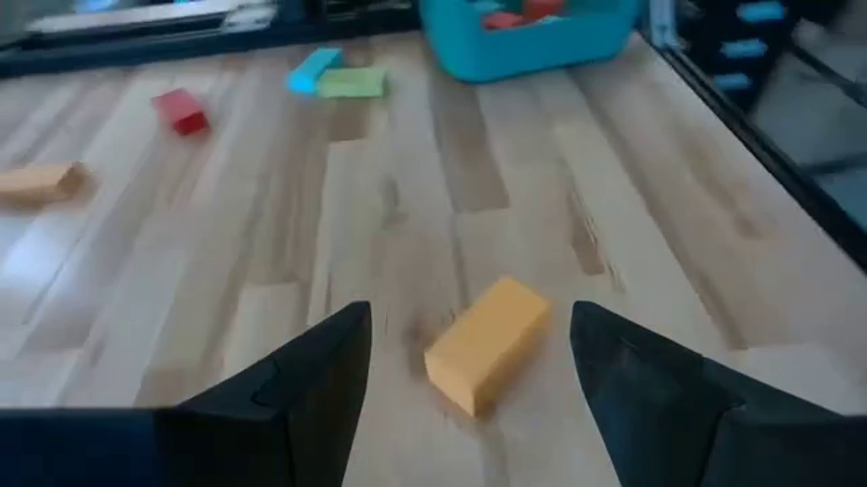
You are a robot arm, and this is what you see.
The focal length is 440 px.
From the camera's view, compared with the blue block @ (327, 60), is the red block @ (179, 107) right or left?
left
Hey, the gripper's getting a bit close to the green block @ (354, 81) — which way should it scoot sideways to back off?
right
